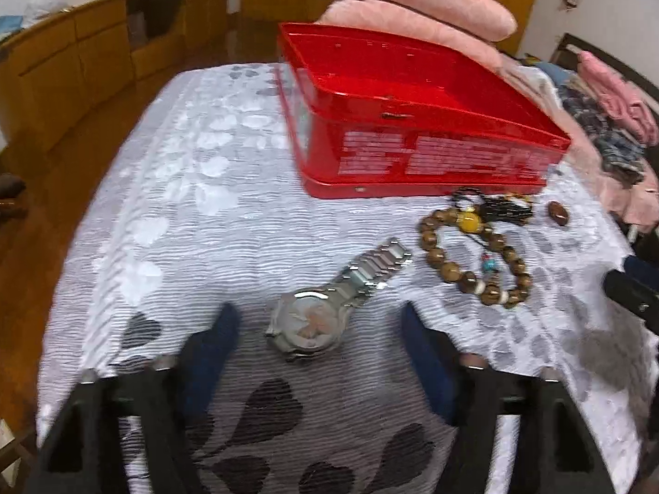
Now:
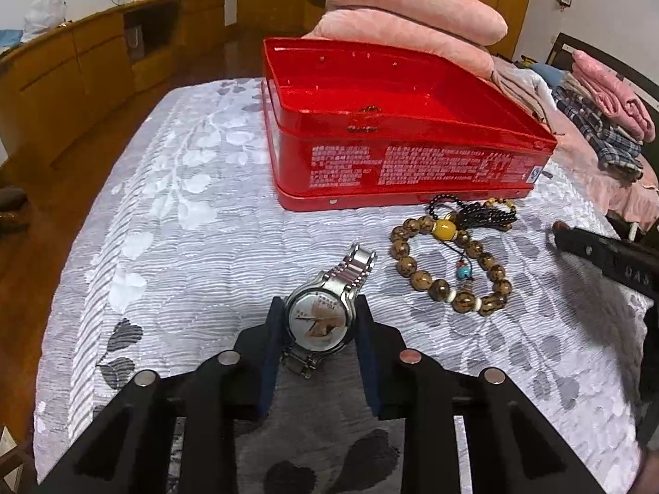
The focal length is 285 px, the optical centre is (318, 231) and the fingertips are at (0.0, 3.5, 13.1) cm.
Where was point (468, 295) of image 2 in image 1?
[495, 287]
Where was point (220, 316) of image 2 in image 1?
[247, 308]
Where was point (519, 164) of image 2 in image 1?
[536, 160]
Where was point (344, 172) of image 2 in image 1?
[374, 160]
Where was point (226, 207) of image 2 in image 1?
[247, 193]
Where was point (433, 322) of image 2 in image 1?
[462, 313]
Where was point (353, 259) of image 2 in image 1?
[386, 248]
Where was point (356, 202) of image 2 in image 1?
[382, 191]
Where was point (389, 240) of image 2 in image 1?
[416, 230]
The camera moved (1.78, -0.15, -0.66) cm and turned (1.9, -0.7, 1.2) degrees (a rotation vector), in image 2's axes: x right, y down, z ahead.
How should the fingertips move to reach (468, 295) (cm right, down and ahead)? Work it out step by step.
Same point in image 1: (495, 287)
Lens distortion: too large to triangulate
Depth ≈ 13.7 cm
Right of the camera ≈ 8.2 cm
Down from the camera ≈ 3.5 cm
Offset = (right, down, depth) - fingertips = (8.2, 3.5, 13.7) - (0.0, 3.5, 13.1) = (8.2, 0.0, 0.6) cm
If I closed now, would that point be between the fingertips? no
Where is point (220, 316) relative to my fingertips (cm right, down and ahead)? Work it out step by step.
Same point in image 1: (247, 308)
Lens distortion: too large to triangulate
Depth ≈ 12.8 cm
Right of the camera ≈ -4.8 cm
Down from the camera ≈ 4.1 cm
Offset = (right, down, depth) - fingertips = (-4.8, 4.1, 12.8) - (0.0, 3.5, 13.1) = (-4.8, 0.6, -0.3) cm
If I closed now, would that point be between the fingertips? maybe
